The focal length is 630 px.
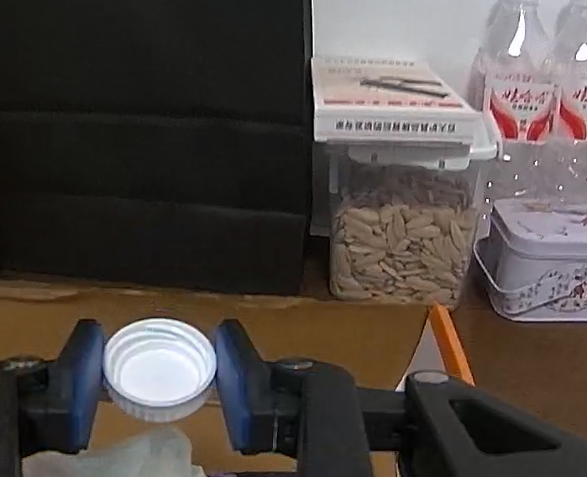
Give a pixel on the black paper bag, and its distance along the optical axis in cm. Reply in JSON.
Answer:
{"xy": [137, 60], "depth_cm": 40.0}

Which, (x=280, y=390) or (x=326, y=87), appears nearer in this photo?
(x=280, y=390)

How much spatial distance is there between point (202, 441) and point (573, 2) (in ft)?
1.365

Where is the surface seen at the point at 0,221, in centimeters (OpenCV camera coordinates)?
(-22.9, -1.1, 45.3)

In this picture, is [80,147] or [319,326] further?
[80,147]

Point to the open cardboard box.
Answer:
(158, 304)

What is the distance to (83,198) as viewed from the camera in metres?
0.439

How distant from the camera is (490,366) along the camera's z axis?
0.378 m

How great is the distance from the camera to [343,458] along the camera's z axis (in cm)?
7.4

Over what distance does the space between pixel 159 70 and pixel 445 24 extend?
0.237m

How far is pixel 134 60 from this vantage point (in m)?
0.400

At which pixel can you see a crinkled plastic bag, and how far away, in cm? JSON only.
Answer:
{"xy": [133, 467], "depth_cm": 16.3}

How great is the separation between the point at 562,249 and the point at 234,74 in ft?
0.823

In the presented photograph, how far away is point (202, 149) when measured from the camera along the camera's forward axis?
417mm

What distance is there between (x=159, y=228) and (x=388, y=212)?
0.161 metres

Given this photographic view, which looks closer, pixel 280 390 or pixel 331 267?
pixel 280 390

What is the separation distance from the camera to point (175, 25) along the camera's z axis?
0.387m

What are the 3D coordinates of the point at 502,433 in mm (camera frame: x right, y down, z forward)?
(31, 28, 84)

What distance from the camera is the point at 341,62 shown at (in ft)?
1.536

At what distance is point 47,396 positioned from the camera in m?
0.091
